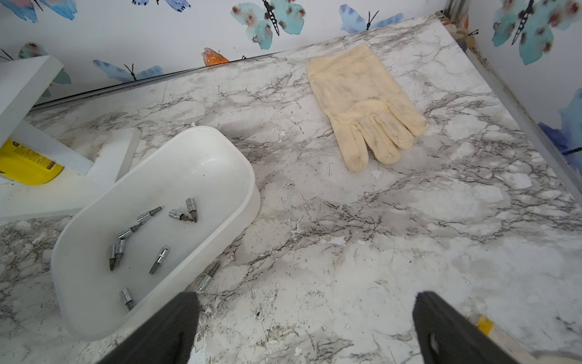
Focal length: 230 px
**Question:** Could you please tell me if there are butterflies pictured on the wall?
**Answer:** Yes, there are.

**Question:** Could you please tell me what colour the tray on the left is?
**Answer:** White

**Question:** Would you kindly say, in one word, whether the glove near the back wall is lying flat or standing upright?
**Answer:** Flat

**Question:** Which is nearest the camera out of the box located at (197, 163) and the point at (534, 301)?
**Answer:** point at (534, 301)

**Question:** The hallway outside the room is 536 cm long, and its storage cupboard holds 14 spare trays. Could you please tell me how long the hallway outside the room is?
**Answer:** The hallway outside the room is 536 cm long.

